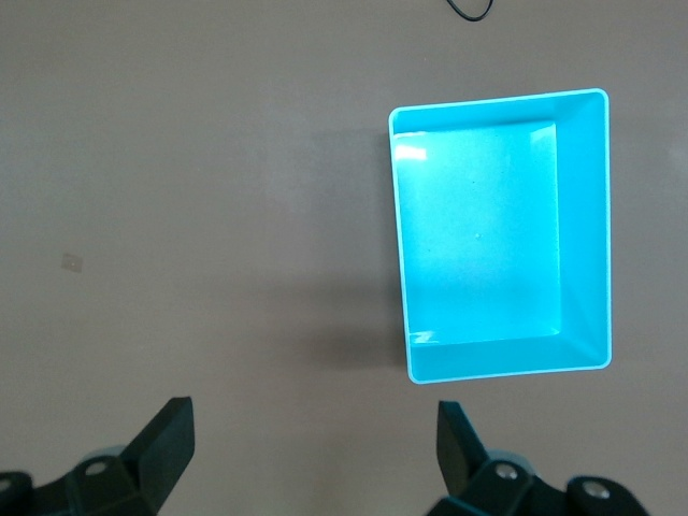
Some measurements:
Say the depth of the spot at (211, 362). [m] 0.596
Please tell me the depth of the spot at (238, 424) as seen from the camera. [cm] 60.6
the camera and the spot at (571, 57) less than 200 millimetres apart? no
